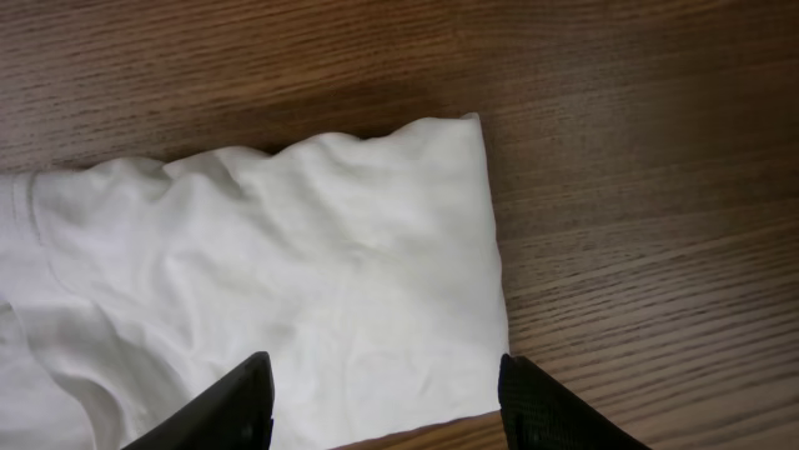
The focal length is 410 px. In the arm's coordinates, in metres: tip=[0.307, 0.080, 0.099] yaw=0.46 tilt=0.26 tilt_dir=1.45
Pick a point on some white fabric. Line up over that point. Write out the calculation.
White fabric: at (308, 254)
Going straight down, the gripper lands at: (366, 256)
Offset right in the picture ≈ -0.026 m
Offset up in the picture ≈ 0.002 m
Picture right, in the arm's axes = (cos(yaw), sin(yaw)) = (cos(0.46), sin(0.46)) = (0.896, 0.444)
Picture up, in the arm's axes = (-sin(yaw), cos(yaw)) = (-0.444, 0.896)
Move = offset right * picture right + offset up * picture up = -0.026 * (0.896, 0.444) + 0.002 * (-0.444, 0.896) = (-0.024, -0.010) m
New position = tip + move = (0.307, 0.080) + (-0.024, -0.010) = (0.283, 0.070) m
Distance to move = sqrt((-0.024)^2 + (-0.010)^2) = 0.026 m
Lined up before moving (within 0.02 m)? 0.026 >= 0.02, so no
